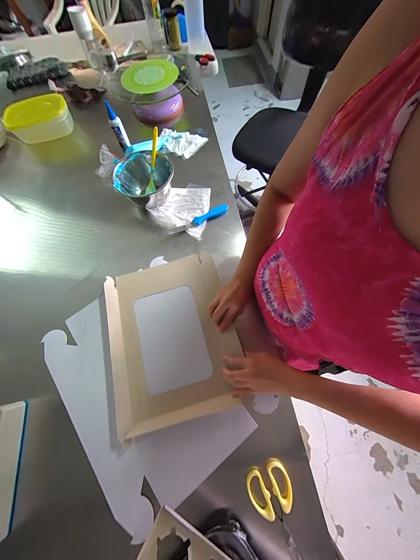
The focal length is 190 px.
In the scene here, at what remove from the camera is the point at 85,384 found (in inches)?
17.12

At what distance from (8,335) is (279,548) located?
2.647 ft

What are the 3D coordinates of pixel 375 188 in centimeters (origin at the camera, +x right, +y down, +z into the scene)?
(13.5, -7.5, 15.5)

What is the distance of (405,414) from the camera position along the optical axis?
25.4 centimetres

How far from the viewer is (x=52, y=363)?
44.3 centimetres

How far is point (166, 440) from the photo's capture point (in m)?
0.40

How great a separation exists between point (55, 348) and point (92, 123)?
93.7 centimetres

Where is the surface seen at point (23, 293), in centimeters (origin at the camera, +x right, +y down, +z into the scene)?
(-54.5, 4.1, 55.5)

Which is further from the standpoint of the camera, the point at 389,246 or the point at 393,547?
the point at 393,547

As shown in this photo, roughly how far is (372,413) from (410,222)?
281 mm

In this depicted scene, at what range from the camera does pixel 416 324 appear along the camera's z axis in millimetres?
145

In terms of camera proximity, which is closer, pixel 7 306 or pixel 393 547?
pixel 7 306

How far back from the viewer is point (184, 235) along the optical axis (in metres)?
0.55

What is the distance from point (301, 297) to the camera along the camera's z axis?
269 mm

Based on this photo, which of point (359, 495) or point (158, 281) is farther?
point (359, 495)

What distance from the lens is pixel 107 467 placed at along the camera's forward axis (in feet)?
1.23

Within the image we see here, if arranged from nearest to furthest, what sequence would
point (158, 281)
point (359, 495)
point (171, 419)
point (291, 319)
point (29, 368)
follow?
point (291, 319) < point (171, 419) < point (158, 281) < point (29, 368) < point (359, 495)

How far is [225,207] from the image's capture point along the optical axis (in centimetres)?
56.2

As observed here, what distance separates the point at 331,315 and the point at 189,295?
353mm

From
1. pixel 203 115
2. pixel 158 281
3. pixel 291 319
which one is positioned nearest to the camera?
pixel 291 319

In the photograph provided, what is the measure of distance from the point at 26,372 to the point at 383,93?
2.902ft

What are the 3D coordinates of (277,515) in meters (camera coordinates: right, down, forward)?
(0.120, 0.423, 0.341)

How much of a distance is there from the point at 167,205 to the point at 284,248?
441mm
